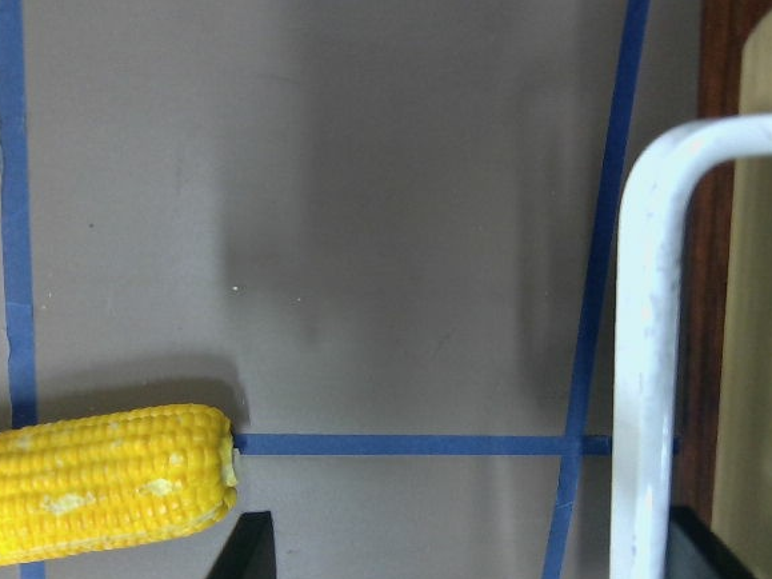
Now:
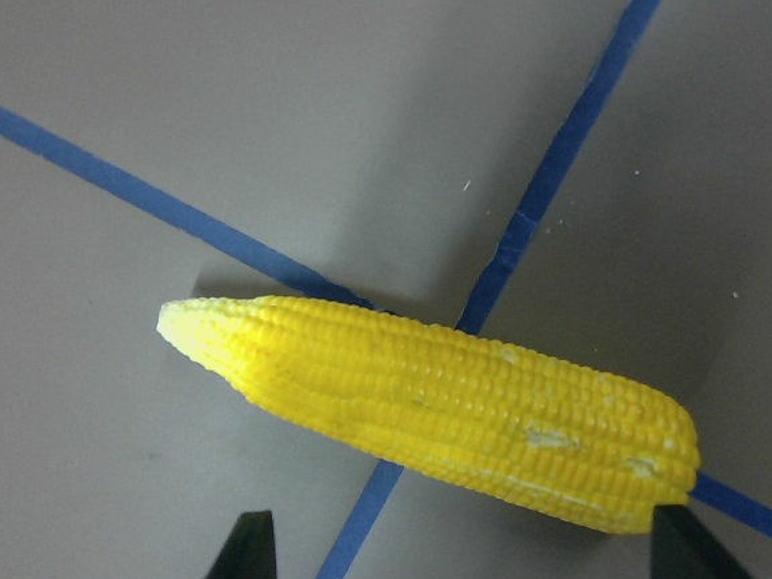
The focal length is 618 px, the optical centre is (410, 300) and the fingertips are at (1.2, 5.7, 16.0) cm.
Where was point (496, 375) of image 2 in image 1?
[7, 471]
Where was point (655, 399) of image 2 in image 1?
[166, 420]
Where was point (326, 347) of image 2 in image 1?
out of view
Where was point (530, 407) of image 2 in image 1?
[42, 485]
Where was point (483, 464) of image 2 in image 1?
[31, 544]
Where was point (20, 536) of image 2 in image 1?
out of view
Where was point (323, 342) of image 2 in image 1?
out of view
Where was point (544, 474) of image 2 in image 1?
[83, 529]
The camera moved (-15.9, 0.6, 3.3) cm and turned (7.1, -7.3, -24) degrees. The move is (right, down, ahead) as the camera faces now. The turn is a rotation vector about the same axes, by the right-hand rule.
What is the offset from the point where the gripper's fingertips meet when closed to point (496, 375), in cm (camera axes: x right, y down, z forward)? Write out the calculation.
Same point in image 1: (7, 471)
Lens distortion: small
Corrected for the turn = (7, 471) rotated by (-7.1, 7.3, 24) degrees = (54, 381)
Shift in x = 54 - 496 = -442 px
Pixels from centre = 54 - 410 = -356 px
Depth = (focal length · move right - pixels from centre · move ahead) / shift = (618 · (-15.9) - (-356) · 3.3) / (-442) = (-9826.2 - (-1174.8)) / (-442) = -8651.4 / (-442) = 19.6 cm
Right of the camera = (x - centre x) · depth / focal length = (496 - 410) · 19.6 / 618 = 2.7 cm
Down from the camera = (y - centre y) · depth / focal length = (375 - 300) · 19.6 / 618 = 2.4 cm
From the fingertips = (right, down, depth) - fingertips = (2.7, 2.4, 19.6) - (1.2, 5.7, 16.0) = (1.5, -3.3, 3.6) cm
Between the fingers? no
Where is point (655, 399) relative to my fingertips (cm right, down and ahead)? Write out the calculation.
Same point in image 1: (166, 420)
Lens distortion: small
Corrected for the turn = (166, 420) rotated by (-7.1, 7.3, 24) degrees = (205, 400)
Shift in x = 205 - 655 = -450 px
Pixels from centre = 205 - 410 = -205 px
Depth = (focal length · move right - pixels from centre · move ahead) / shift = (618 · (-15.9) - (-205) · 3.3) / (-450) = (-9826.2 - (-676.5)) / (-450) = -9149.7 / (-450) = 20.3 cm
Right of the camera = (x - centre x) · depth / focal length = (655 - 410) · 20.3 / 618 = 8.0 cm
Down from the camera = (y - centre y) · depth / focal length = (399 - 300) · 20.3 / 618 = 3.3 cm
From the fingertips = (right, down, depth) - fingertips = (8.0, 3.3, 20.3) - (1.2, 5.7, 16.0) = (6.8, -2.4, 4.3) cm
Between the fingers? no
